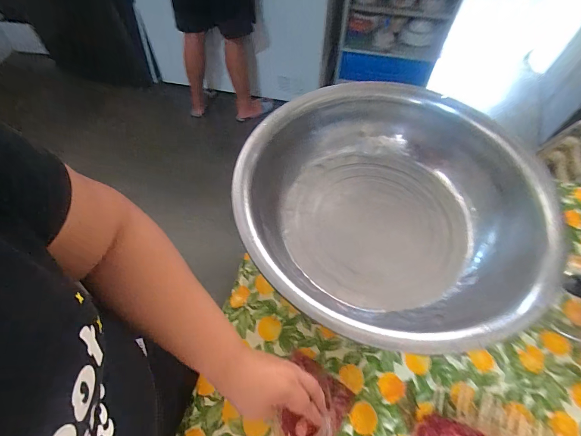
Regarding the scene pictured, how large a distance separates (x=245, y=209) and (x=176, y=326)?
264mm

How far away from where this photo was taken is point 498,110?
7.342 feet

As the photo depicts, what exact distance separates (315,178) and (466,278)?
402 mm

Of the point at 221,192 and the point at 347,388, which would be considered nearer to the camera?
the point at 347,388

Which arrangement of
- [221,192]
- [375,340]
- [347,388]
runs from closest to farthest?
[375,340], [347,388], [221,192]

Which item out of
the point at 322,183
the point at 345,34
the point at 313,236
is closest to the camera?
the point at 313,236

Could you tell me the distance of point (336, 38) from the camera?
1.938 metres

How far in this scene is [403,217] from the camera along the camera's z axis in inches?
28.80

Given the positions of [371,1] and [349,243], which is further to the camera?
[371,1]

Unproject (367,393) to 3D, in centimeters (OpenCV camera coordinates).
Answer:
(13.7, 31.4, 54.7)

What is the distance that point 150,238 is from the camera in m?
0.359

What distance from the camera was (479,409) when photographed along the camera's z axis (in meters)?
0.500

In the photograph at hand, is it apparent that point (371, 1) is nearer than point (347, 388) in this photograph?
No

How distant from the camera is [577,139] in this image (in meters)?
1.082

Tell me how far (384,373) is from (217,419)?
30.5 cm

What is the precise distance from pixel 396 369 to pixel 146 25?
211.9cm

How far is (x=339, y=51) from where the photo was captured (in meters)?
1.945

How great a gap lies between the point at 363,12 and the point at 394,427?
1.924m

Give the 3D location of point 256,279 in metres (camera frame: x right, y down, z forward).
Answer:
(-0.074, 0.131, 0.645)

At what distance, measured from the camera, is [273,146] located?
668 millimetres

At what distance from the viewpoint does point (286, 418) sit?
45.4cm

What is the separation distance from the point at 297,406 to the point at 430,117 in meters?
0.641

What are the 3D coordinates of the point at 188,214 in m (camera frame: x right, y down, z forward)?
(-0.528, -0.019, 1.543)
